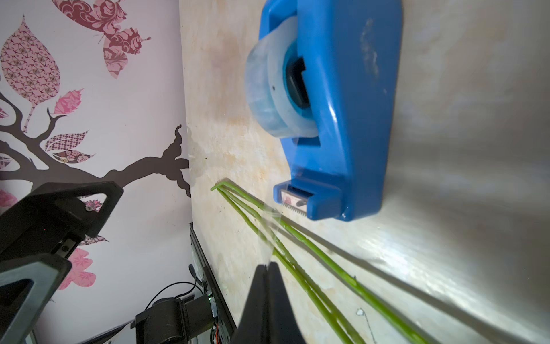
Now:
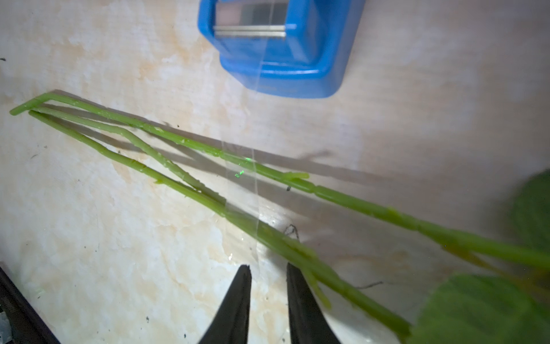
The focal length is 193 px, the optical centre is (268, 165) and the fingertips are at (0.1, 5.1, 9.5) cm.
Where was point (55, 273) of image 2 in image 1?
[232, 284]
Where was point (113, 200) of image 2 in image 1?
[254, 249]
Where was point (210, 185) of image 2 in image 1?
[301, 259]
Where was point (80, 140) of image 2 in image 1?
[237, 211]
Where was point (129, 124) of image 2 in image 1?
[257, 206]
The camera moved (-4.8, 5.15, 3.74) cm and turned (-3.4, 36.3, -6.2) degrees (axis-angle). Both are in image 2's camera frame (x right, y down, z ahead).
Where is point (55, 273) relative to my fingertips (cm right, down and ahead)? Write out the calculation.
In image 1: (232, 284)
Lens distortion: small, but non-square pixels can throw off triangulation
Depth: about 20.8 cm
Right of the camera: about -23.0 cm
Down from the camera: about 11.0 cm
From the fingertips = (right, down, depth) - fingertips = (-23.0, 11.0, 20.8) - (0.1, 5.1, 9.5) = (-23.1, 5.9, 11.3) cm
Is that point where the fingertips would close? no
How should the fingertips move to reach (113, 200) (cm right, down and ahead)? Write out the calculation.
In image 1: (254, 249)
Lens distortion: small, but non-square pixels can throw off triangulation
Depth: about 15.9 cm
Right of the camera: about -12.7 cm
Down from the camera: about 2.7 cm
From the fingertips = (right, down, depth) - fingertips = (-12.7, 2.7, 15.9) - (0.1, 5.1, 9.5) = (-12.8, -2.4, 6.4) cm
Is that point where the fingertips would close? no
